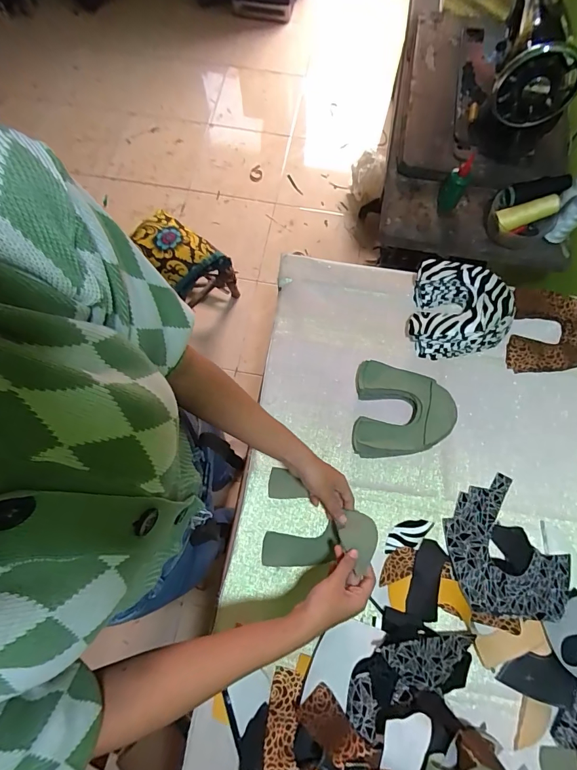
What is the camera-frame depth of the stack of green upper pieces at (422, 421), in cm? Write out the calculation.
Opposite edges: (354, 422), (456, 422)
True size across the line of sight: about 17.7 cm
Size in the image = 456 - 354 = 102 px
Focal length: about 390 px
Depth = focal length * true size / size in the image = 390 * 17.7 / 102 = 67.7 cm
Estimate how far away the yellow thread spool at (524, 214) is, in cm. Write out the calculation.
Opposite edges: (497, 224), (561, 205)
True size across the line of sight: about 13.0 cm
Size in the image = sqrt((561 - 497)^2 + (224 - 205)^2) = 67 px
Depth = focal length * true size / size in the image = 390 * 13.0 / 67 = 75.7 cm
